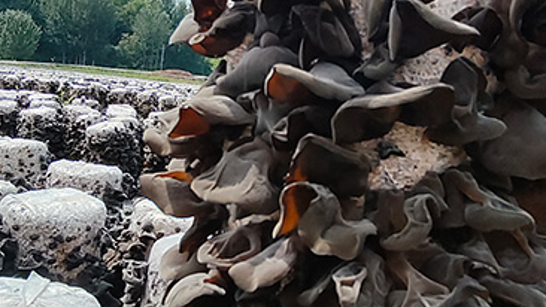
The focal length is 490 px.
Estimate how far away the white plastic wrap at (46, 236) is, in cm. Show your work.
Edge pixels: (0, 216), (108, 216)
Actual size ≈ 10.7 cm
Size in the image = 108 - 0 = 108 px
Depth = focal length * actual size / size in the image = 490 * 10.7 / 108 = 48.5 cm
